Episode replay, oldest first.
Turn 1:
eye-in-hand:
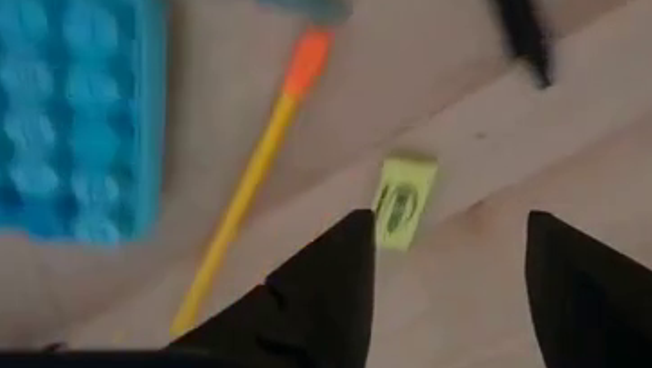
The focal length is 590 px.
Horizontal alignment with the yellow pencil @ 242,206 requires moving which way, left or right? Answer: left
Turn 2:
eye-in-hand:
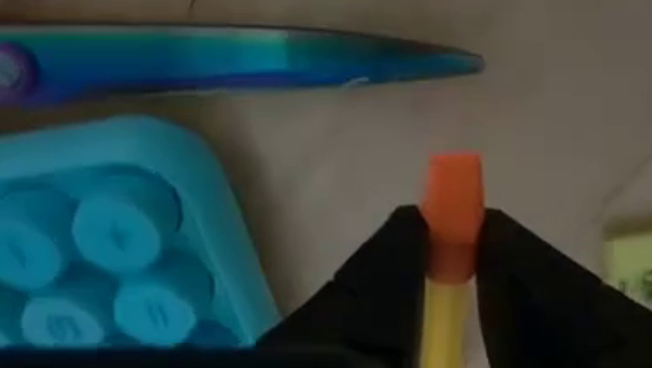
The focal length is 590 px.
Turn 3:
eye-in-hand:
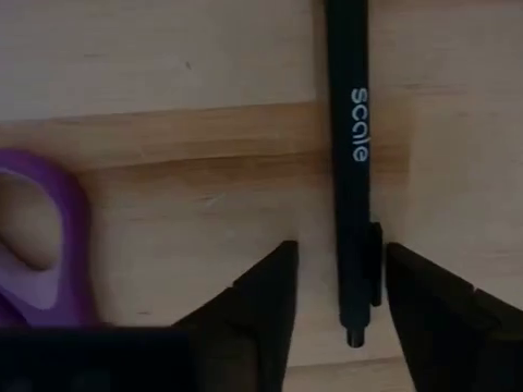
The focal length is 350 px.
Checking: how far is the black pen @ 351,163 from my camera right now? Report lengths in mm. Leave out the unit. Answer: 89
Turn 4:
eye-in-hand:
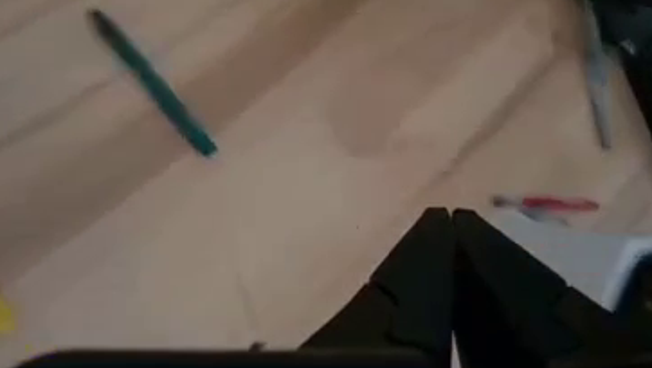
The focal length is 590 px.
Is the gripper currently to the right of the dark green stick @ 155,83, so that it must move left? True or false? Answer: true
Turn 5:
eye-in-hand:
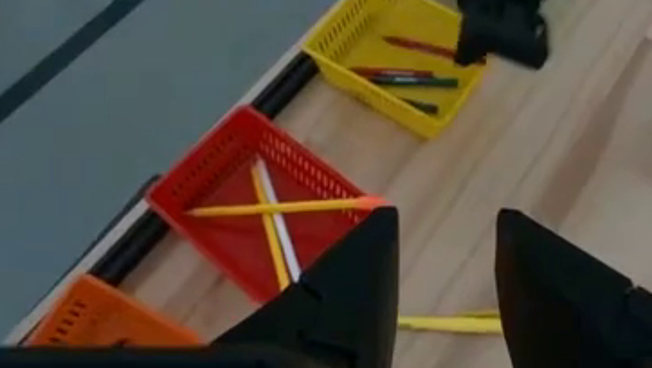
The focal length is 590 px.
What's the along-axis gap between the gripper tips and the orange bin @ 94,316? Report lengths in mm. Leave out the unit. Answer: 274
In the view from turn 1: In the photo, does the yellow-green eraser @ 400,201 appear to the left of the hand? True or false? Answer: true
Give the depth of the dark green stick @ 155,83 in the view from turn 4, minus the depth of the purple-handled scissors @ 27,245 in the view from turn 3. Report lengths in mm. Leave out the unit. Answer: 193
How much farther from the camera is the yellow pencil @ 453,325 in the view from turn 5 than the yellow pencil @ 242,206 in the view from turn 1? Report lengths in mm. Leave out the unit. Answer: 225
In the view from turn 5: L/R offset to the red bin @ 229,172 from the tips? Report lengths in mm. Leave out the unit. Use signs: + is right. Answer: -165
